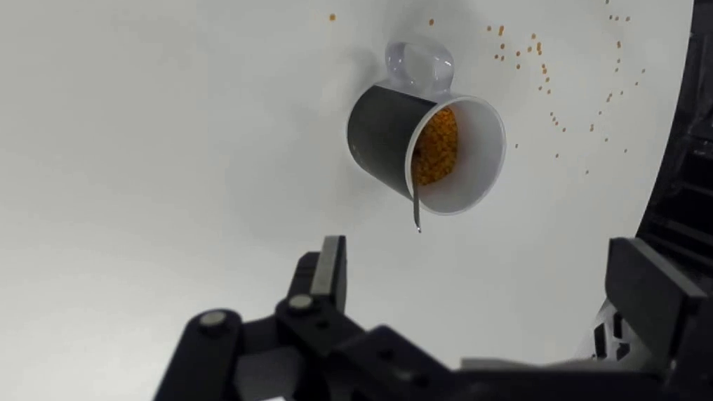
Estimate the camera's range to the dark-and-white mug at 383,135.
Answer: 34.9 cm
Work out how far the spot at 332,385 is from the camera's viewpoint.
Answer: 9.7 cm
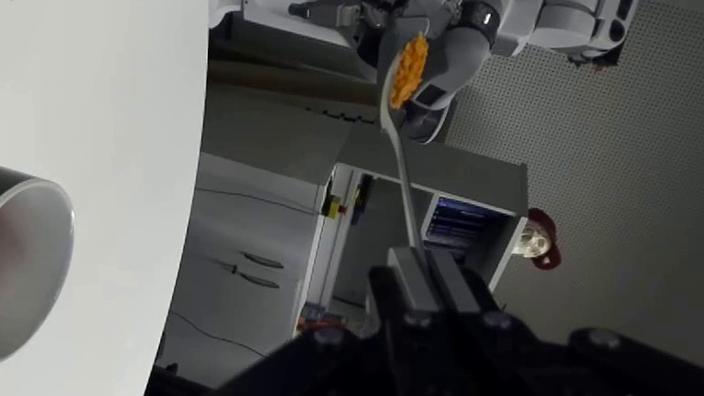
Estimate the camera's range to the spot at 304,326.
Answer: 292.6 cm
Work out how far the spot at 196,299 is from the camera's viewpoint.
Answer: 268.6 cm
